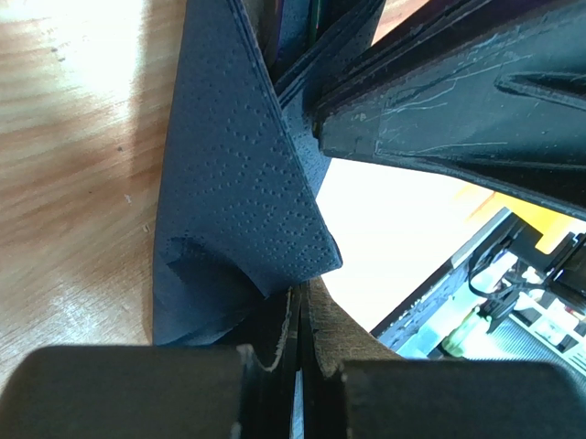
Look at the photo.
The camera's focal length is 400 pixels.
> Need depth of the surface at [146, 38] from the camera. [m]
~0.066 m.
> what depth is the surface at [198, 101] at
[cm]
~7.0 cm.
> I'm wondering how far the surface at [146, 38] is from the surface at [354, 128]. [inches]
~1.6 in.
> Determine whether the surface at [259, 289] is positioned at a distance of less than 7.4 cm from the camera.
No.
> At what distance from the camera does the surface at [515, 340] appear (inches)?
~141.4 in.
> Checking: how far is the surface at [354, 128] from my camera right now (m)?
~0.076 m.
